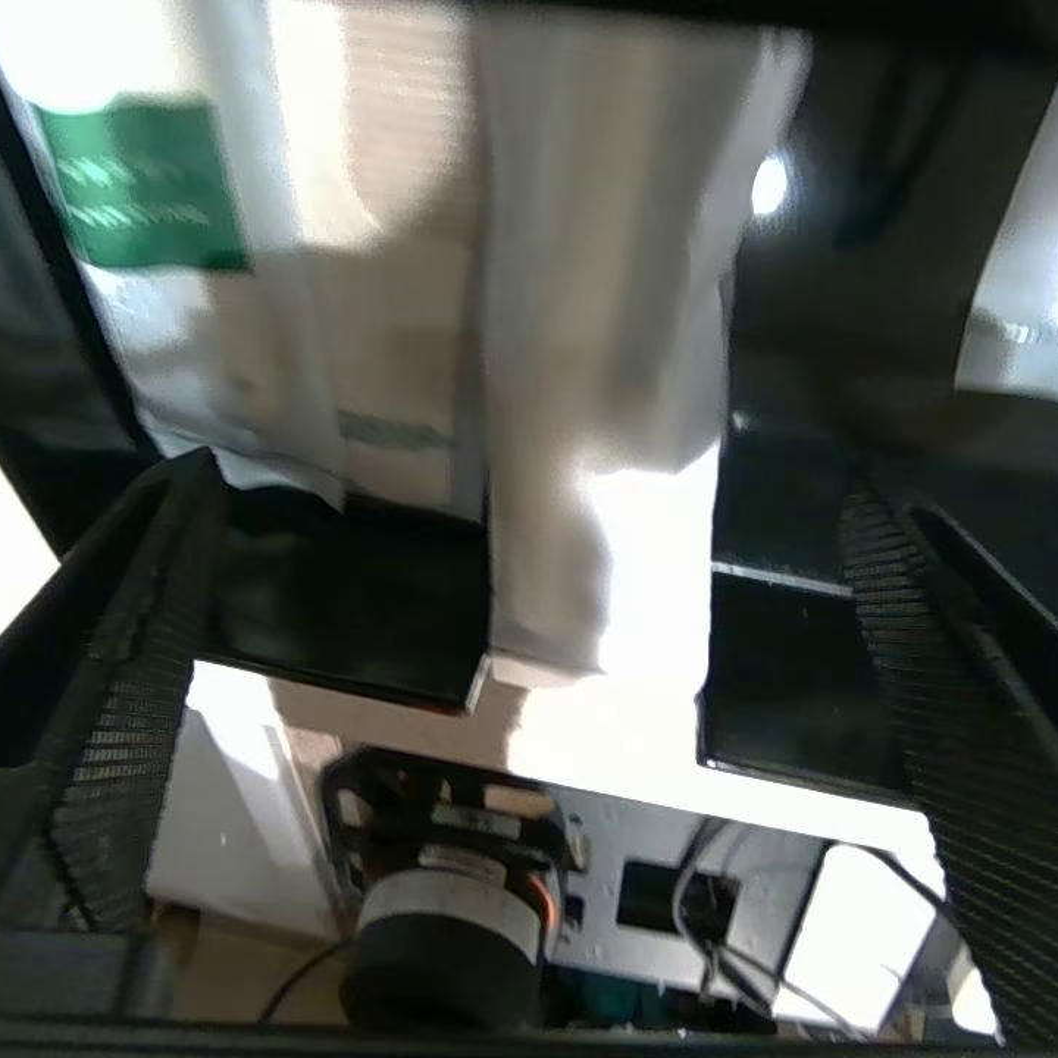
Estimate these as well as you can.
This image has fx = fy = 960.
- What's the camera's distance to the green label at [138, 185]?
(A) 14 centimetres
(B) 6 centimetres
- (A) 14 centimetres
